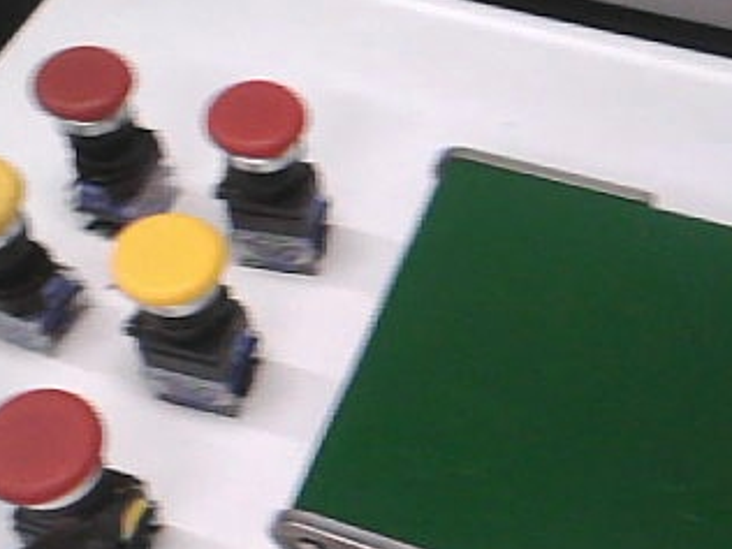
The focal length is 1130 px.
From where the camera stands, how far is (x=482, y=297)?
0.37m

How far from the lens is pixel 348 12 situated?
561mm

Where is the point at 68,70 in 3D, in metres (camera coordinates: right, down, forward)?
(-0.116, -0.080, 0.468)

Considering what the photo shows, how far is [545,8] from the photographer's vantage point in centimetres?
56.3

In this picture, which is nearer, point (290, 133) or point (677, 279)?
point (677, 279)

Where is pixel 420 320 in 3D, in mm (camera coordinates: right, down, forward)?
(18, 15, 367)

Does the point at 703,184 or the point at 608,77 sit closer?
the point at 703,184

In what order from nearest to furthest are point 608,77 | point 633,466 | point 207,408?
point 633,466, point 207,408, point 608,77

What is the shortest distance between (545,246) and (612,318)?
36 mm

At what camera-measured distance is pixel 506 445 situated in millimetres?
338

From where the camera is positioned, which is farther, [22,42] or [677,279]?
[22,42]

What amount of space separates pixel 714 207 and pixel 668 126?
5.0 centimetres

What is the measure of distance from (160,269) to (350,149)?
0.470ft

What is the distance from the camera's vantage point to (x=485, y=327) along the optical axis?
365 mm

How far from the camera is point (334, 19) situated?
0.56 meters

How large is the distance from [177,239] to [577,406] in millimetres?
150

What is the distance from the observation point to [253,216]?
1.499 ft

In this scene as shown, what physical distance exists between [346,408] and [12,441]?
0.10 meters

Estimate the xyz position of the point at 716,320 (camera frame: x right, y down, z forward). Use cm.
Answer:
(11.5, 1.5, 36.5)

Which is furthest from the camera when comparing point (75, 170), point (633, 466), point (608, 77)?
point (608, 77)

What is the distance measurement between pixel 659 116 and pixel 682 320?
0.18 m

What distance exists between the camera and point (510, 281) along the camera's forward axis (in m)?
0.38

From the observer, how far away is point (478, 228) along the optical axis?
390mm
